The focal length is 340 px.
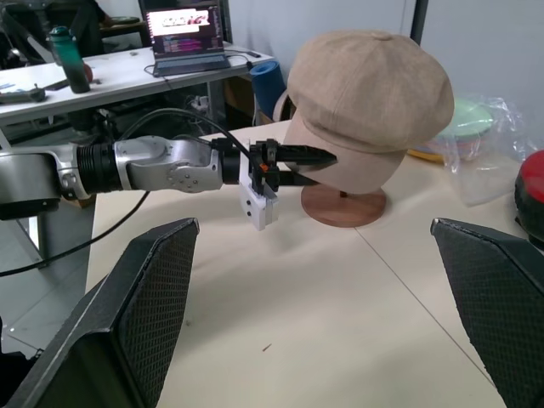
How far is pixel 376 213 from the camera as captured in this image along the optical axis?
1.749 ft

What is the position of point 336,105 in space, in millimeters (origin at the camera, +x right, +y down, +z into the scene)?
(78, -112, 387)

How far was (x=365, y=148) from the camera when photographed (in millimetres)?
413

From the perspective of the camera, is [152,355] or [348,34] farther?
[348,34]

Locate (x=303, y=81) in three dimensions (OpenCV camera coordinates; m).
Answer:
(0.043, -0.152, 0.417)

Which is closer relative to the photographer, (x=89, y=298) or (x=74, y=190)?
(x=89, y=298)

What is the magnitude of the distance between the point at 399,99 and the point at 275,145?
14.9cm

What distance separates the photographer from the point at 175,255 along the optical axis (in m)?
0.081

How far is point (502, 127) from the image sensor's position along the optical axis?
2.082 feet

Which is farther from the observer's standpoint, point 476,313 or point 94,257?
point 94,257

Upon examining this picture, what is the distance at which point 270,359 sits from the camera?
35.4 cm

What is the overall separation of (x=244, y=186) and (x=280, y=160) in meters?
0.059

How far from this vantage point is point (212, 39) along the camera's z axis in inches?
57.27

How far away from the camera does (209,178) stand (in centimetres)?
39.7

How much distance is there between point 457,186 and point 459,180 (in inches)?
0.42

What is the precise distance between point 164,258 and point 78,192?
0.341 metres

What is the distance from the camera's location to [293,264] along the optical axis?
45.9cm

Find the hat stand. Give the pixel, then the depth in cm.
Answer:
(342, 206), 54.6 cm
